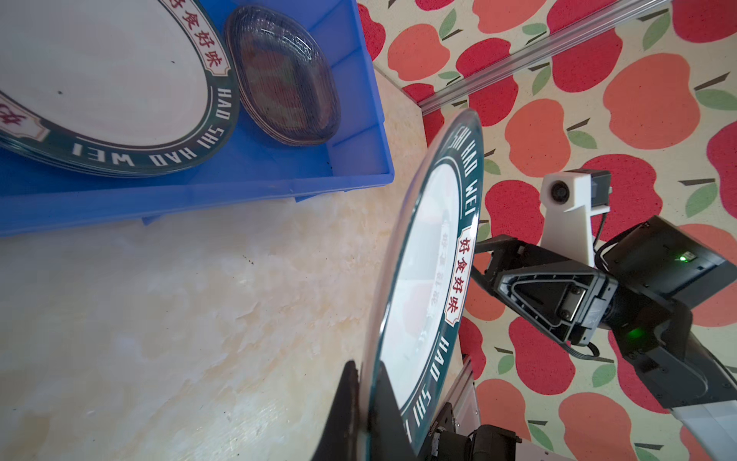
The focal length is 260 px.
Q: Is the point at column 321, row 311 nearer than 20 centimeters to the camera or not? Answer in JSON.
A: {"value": false}
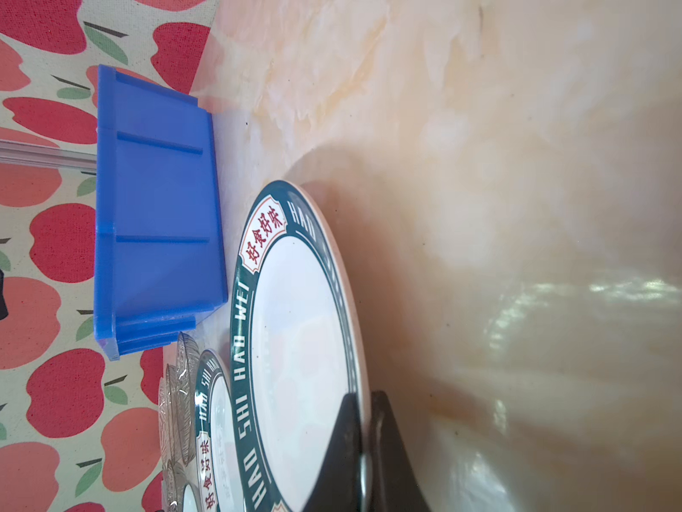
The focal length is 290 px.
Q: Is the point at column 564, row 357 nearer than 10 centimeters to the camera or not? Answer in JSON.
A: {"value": true}
